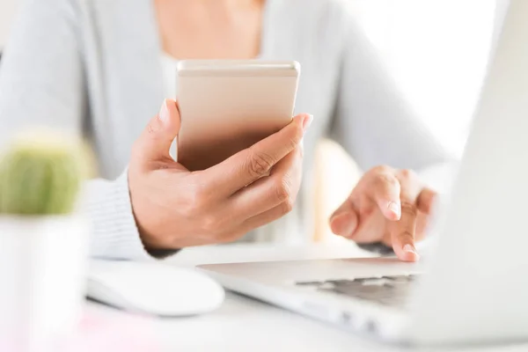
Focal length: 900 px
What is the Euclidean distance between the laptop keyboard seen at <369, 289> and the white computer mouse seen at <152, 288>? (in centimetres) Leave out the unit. 13.3
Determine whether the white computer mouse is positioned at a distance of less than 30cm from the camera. no
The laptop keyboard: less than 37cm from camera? no
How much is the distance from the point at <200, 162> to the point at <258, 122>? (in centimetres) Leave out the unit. 6.6
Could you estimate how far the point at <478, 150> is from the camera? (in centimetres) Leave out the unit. 44.0
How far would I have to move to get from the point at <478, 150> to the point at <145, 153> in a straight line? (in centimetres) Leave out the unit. 34.8
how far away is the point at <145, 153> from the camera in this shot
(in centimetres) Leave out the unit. 72.5
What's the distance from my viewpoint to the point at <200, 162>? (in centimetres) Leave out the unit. 71.0
